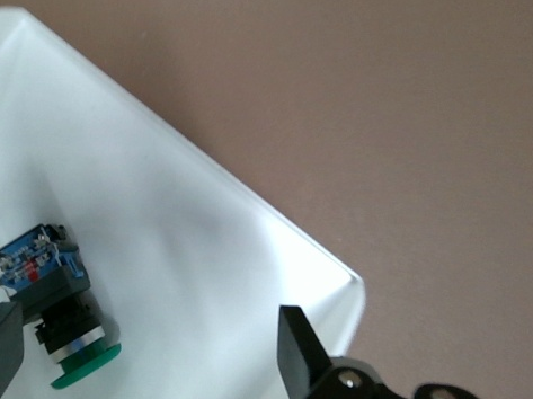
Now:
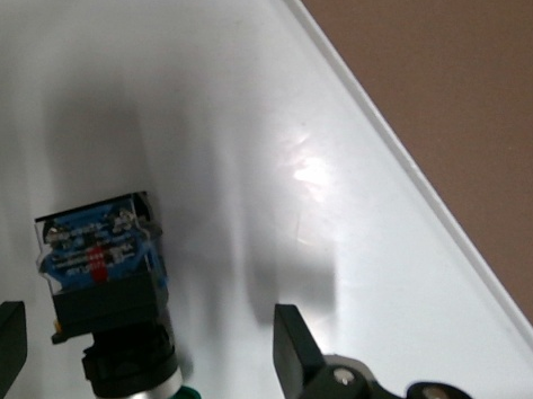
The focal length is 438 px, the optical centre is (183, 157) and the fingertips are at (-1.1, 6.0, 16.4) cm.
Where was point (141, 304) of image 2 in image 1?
[61, 287]
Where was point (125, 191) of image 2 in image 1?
[38, 222]
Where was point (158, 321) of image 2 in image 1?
[76, 297]
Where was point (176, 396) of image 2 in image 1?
[98, 340]
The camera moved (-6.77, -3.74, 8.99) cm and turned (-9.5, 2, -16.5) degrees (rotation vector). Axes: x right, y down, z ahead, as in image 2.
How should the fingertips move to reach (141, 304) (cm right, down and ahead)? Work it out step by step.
Match in image 1: (61, 287)
Lens distortion: small
Corrected for the turn = (61, 287) rotated by (9.5, -2, 16.5) degrees = (27, 172)
Shift in y = 172 - 304 = -132 px
Pixels from centre = 172 - 157 = 15 px
Depth = (focal length × move down - pixels from centre × move ahead) / shift = (438 × (-3.74) - 15 × 8.99) / (-132) = (-1638.12 - 134.85) / (-132) = -1772.97 / (-132) = 13.4 cm
Right of the camera = (x - centre x) × depth / focal length = (141 - 183) × 13.4 / 438 = -1.3 cm
Down from the camera = (y - centre y) × depth / focal length = (304 - 157) × 13.4 / 438 = 4.5 cm
Offset = (right, down, depth) - fingertips = (-1.3, 4.5, 13.4) - (-1.1, 6.0, 16.4) = (-0.2, -1.5, -3.0) cm
Is that point where the fingertips would close? maybe
